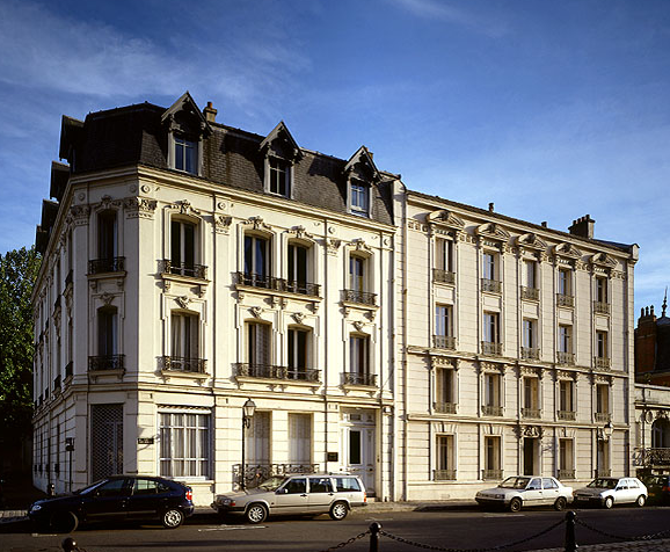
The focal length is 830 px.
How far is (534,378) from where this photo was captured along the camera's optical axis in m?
39.2

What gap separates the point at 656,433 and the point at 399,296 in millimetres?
23235

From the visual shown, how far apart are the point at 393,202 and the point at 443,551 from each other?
19.9 metres

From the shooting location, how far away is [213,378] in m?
29.0

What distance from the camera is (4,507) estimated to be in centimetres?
2823

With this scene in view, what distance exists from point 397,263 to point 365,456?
25.9ft

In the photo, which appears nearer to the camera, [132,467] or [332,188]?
[132,467]

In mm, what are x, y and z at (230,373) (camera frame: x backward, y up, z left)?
(-29489, -3442, 3685)

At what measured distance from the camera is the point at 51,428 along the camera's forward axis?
35427mm

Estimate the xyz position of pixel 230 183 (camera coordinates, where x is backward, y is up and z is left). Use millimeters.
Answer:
(-30030, 3309, 3763)

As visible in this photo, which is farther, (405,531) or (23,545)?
(405,531)

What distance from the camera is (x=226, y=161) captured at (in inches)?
1189

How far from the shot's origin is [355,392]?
1286 inches

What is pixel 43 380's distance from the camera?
39.8 metres

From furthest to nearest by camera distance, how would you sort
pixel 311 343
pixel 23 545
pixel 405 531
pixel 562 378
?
1. pixel 562 378
2. pixel 311 343
3. pixel 405 531
4. pixel 23 545

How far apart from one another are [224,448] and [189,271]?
6.19 m

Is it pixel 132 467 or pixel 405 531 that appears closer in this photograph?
pixel 405 531

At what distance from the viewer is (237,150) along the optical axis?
30.7 metres

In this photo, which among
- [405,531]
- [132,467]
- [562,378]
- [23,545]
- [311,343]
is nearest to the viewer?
[23,545]

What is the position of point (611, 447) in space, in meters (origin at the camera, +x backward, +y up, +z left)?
(-42.45, -8.75, -14.15)

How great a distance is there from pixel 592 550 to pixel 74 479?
17.0 m

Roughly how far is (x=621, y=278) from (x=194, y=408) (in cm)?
2578

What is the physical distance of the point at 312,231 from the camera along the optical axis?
105 ft
